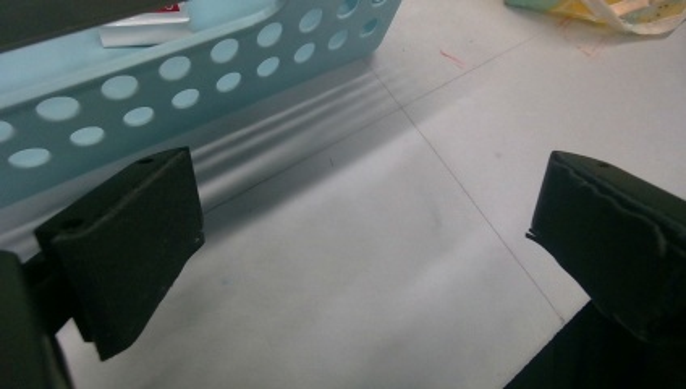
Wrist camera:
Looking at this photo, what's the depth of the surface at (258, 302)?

I'd say 4.6 inches.

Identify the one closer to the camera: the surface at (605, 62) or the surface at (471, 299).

The surface at (471, 299), it seems.

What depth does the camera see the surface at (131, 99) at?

Around 4.0 inches.

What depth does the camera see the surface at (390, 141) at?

Estimated at 5.8 inches.

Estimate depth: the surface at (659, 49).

8.0 inches, roughly.

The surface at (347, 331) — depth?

The surface at (347, 331) sits about 4.7 inches away.

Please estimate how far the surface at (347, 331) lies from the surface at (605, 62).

Somewhere around 7.8 inches.

